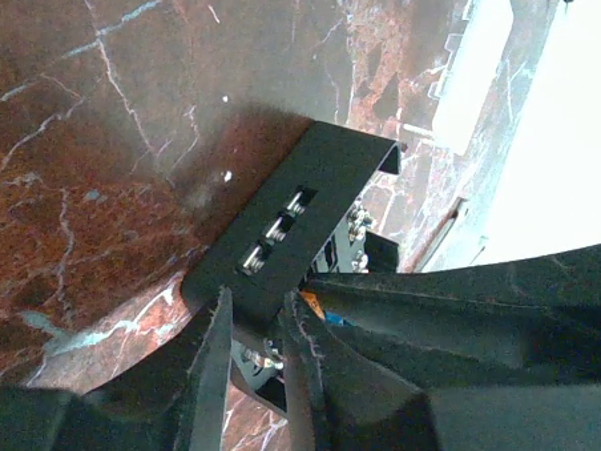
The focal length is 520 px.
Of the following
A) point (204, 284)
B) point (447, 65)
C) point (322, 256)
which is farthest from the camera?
point (447, 65)

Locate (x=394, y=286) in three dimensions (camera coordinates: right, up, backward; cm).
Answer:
(2.7, -1.8, -15.1)

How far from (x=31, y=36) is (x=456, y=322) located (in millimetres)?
118

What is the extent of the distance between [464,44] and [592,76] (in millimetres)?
420

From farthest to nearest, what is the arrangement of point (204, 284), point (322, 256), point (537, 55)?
point (537, 55) > point (322, 256) > point (204, 284)

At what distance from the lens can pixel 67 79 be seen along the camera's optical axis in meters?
0.100

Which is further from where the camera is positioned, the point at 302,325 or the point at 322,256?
the point at 322,256

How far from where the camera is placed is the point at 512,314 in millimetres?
127

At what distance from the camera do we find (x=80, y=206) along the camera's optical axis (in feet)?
0.374

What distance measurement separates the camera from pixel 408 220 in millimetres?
360

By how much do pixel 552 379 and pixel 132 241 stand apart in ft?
0.332

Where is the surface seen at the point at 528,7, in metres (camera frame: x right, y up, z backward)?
(0.189, 0.182, -0.450)

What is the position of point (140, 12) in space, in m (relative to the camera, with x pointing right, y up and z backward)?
(-0.035, 0.046, -0.110)

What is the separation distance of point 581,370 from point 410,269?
0.997 ft

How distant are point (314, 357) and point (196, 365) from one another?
0.022 m

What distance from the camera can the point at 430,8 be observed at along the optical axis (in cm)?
25.8

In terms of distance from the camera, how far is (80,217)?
0.377 ft

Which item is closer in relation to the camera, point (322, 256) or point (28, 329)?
point (28, 329)

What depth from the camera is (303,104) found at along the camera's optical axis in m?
0.185

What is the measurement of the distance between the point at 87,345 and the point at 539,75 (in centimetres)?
61.7

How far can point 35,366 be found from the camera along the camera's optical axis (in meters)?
0.117

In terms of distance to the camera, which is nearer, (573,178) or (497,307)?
(497,307)

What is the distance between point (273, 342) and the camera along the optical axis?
154mm
